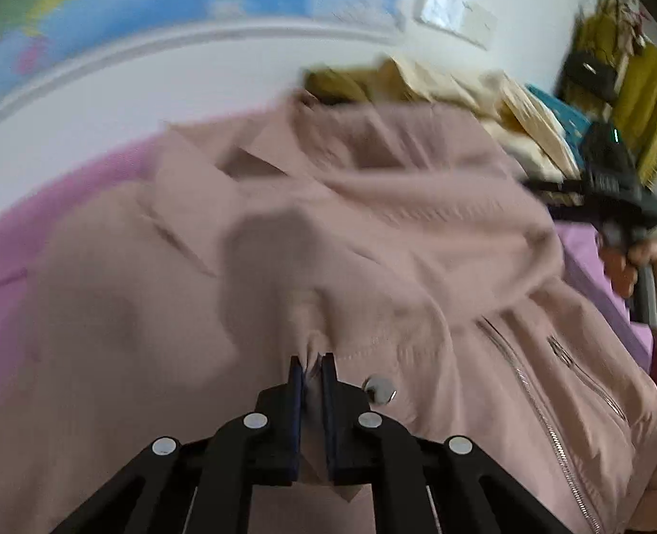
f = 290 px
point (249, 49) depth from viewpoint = 9.1 in
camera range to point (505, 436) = 5.1 in
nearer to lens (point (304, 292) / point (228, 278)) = point (304, 292)
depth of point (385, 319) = 5.4 in
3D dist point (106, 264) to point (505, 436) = 10.7 in
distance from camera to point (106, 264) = 5.9 in
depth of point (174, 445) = 2.3 in
